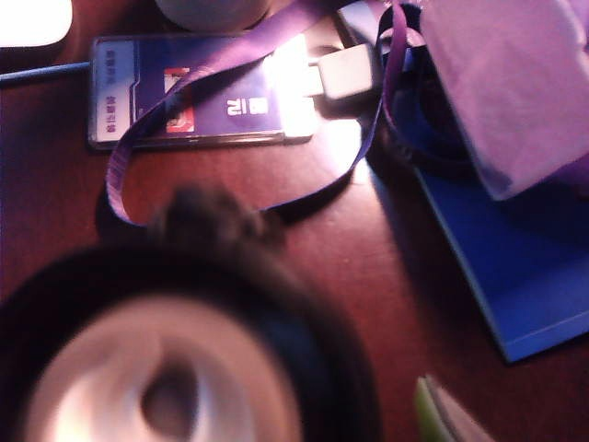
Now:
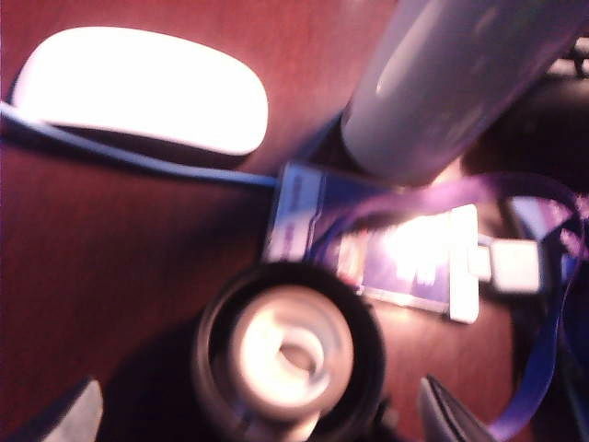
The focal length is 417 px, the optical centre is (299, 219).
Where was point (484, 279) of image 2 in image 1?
[318, 94]
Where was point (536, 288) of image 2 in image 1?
[369, 85]
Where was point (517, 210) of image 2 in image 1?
[346, 20]
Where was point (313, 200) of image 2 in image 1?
[129, 69]
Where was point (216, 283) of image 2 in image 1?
[50, 170]
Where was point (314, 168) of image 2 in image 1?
[124, 40]
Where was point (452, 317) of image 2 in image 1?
[291, 140]
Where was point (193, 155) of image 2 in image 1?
[3, 62]
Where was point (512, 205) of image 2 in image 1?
[340, 17]
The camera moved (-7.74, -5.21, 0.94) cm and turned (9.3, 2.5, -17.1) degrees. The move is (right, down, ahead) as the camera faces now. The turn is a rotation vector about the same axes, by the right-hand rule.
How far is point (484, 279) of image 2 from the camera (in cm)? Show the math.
In image 1: (318, 94)
Lens distortion: small
Without the rotation = (318, 94) rotated by (-9.3, -2.5, 17.1) degrees = (325, 172)
Parallax in x = 325 − 484 = -159 px
Pixels from centre = 325 − 299 = 26 px
Depth = (focal length × move right − pixels from centre × move ahead) / parallax = (417 × (-7.74) − 26 × 0.94) / (-159) = (-3227.58 − 24.44) / (-159) = -3252.02 / (-159) = 20.5 cm
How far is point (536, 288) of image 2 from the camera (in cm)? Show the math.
In image 1: (369, 85)
Lens distortion: small
Without the rotation = (369, 85) rotated by (-9.3, -2.5, 17.1) degrees = (374, 179)
Parallax in x = 374 − 536 = -162 px
Pixels from centre = 374 − 299 = 75 px
Depth = (focal length × move right − pixels from centre × move ahead) / parallax = (417 × (-7.74) − 75 × 0.94) / (-162) = (-3227.58 − 70.5) / (-162) = -3298.08 / (-162) = 20.4 cm
